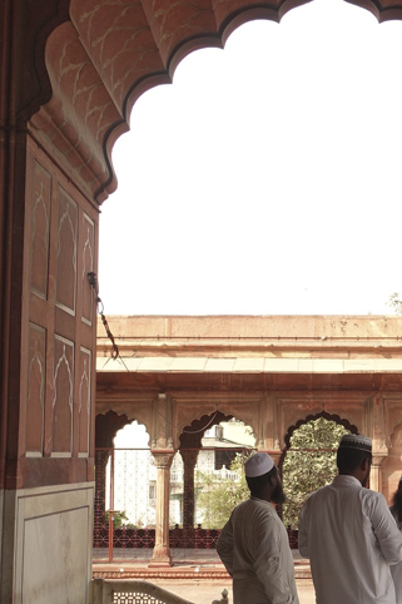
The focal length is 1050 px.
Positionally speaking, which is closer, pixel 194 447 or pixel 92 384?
pixel 92 384

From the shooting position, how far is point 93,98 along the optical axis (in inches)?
285

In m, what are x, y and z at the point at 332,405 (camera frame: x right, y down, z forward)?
(1.95, 1.54, 15.49)

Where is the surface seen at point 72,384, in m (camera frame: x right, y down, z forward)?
(-0.86, 0.56, 7.23)

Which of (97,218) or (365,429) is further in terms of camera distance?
(365,429)

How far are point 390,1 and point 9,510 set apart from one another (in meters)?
4.56

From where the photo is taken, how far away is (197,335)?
1631cm

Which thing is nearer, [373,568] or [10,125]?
[373,568]

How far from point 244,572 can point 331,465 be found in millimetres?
17475

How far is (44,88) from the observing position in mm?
6014

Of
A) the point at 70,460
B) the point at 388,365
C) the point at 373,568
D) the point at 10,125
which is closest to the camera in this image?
the point at 373,568

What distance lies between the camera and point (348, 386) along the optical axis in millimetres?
15382

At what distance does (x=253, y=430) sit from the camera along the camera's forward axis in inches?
617

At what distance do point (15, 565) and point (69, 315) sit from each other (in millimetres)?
2001

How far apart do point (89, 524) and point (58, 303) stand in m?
1.72

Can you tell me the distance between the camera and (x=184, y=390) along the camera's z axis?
52.2 ft

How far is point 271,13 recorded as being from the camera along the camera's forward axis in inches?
311

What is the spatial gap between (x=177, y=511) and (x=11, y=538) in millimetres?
25697

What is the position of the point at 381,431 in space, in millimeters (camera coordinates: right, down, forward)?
(2660, 1916, 15287)

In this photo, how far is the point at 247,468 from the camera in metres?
4.58

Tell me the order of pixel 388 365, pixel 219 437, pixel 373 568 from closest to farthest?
pixel 373 568 → pixel 388 365 → pixel 219 437

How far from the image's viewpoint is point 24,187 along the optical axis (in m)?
5.95

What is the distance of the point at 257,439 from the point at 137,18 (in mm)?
9346
